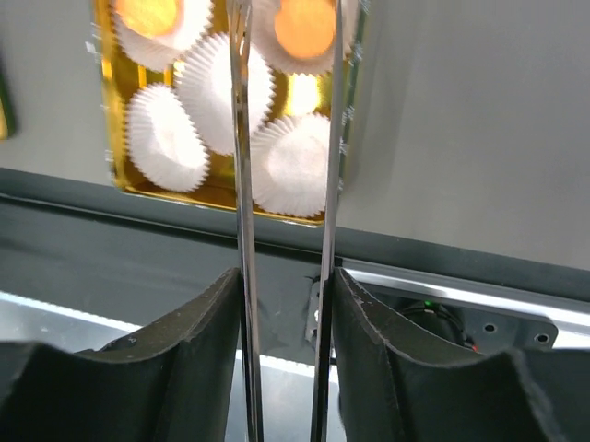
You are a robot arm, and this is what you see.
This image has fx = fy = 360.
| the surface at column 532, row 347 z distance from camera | 298 millimetres. |
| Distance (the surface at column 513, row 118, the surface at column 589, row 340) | 194 millimetres. |
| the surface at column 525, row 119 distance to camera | 240 millimetres. |
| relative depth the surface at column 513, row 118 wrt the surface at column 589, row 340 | -46 millimetres. |
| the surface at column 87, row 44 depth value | 289 millimetres. |
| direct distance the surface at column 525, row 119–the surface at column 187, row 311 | 251 millimetres. |
